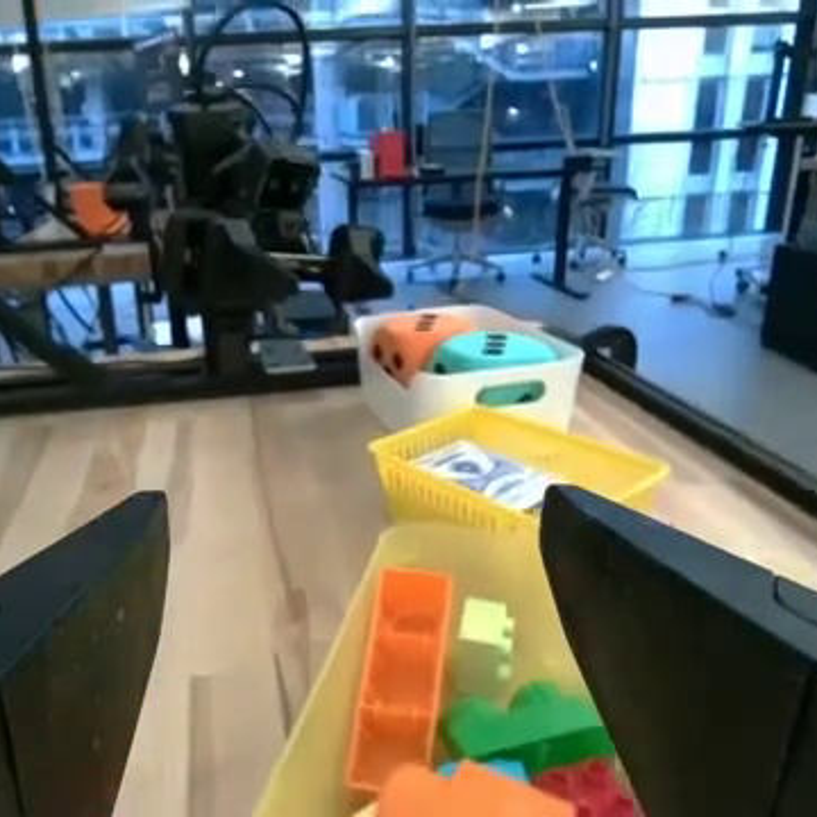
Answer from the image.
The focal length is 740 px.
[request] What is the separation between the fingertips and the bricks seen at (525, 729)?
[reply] 8.7in
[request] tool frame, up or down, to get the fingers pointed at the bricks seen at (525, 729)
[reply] down
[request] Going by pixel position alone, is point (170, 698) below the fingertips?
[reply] yes
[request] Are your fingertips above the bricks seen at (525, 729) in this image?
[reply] yes
